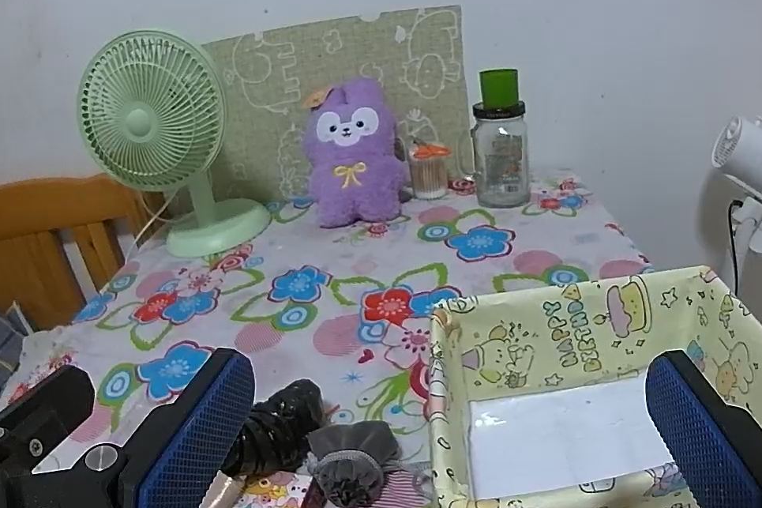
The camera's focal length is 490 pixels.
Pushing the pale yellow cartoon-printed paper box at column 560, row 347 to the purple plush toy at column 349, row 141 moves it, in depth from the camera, farther
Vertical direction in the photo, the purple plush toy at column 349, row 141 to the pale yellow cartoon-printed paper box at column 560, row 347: down.
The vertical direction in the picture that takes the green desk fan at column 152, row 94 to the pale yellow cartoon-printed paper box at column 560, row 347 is down.
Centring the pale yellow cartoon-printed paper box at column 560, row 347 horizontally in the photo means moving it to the left.
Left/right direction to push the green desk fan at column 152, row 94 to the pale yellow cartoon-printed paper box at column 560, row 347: right.
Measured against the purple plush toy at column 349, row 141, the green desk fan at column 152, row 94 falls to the left in the image.
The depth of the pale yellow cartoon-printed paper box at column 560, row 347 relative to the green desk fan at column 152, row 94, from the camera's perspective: closer.
